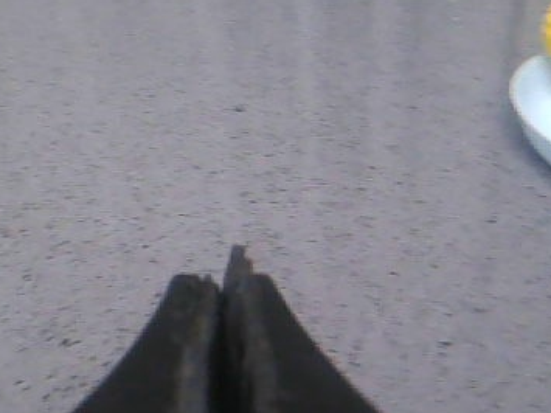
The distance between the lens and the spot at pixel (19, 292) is 11.9 inches.
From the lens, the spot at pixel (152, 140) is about 16.0 inches away.
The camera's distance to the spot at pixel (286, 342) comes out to 3.8 inches.
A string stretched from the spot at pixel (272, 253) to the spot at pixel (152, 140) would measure 4.7 inches.
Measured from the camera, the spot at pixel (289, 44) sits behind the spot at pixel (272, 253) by 7.7 inches.
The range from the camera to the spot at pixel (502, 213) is 13.6 inches.
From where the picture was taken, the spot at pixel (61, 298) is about 11.8 inches away.
